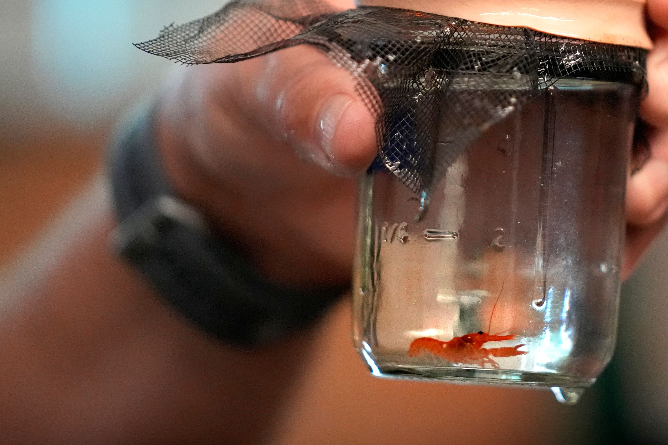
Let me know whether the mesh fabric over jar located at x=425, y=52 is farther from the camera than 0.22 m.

yes

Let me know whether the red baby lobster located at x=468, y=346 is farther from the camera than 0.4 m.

no

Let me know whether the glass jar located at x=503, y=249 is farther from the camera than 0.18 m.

yes

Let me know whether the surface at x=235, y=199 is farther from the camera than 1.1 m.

no

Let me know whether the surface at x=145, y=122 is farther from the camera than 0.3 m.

yes

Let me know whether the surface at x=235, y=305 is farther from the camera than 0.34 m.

yes

